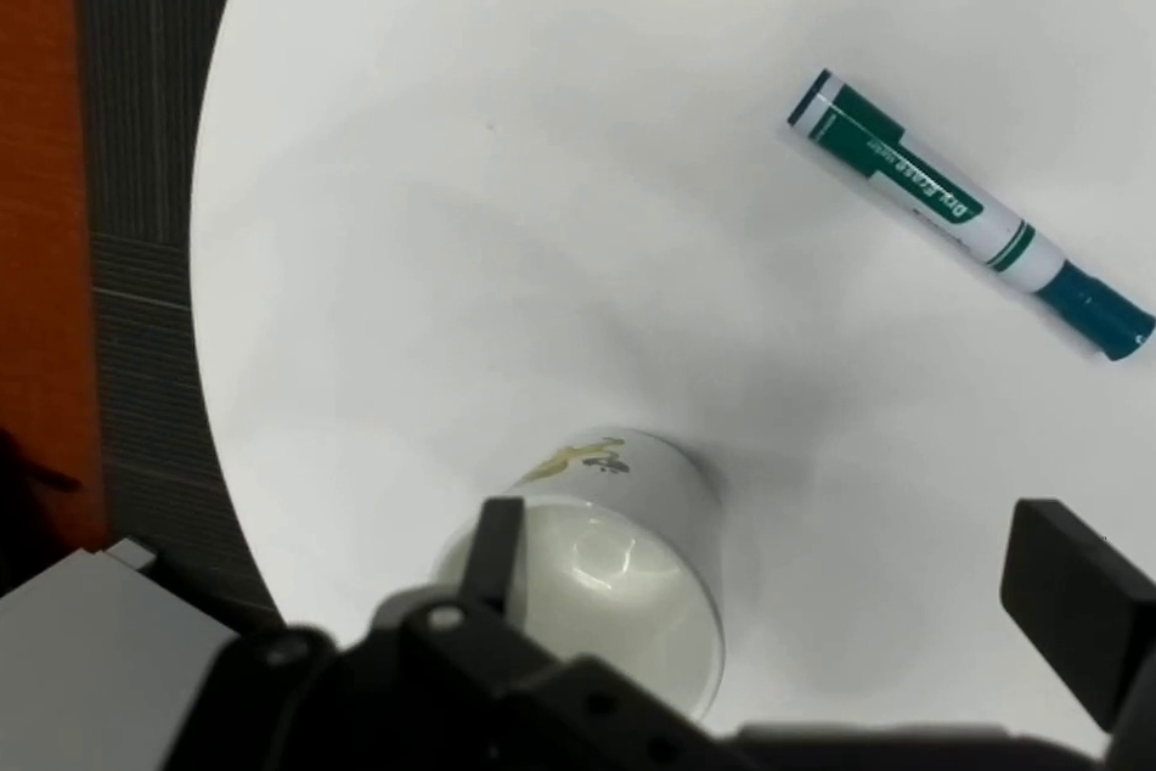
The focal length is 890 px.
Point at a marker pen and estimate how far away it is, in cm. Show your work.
Position in the image: (839, 121)
Opposite edges: (804, 94), (1139, 345)
Span in pixels = sqrt((1139 - 804)**2 + (345 - 94)**2) = 419 px
Real span ~ 13.1 cm
Depth = focal length * real span / span in pixels = 890 * 13.1 / 419 = 27.8 cm
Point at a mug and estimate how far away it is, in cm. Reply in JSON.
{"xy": [613, 598], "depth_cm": 36.3}
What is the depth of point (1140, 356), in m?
0.29
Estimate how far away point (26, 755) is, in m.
0.95
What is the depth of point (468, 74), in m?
0.30
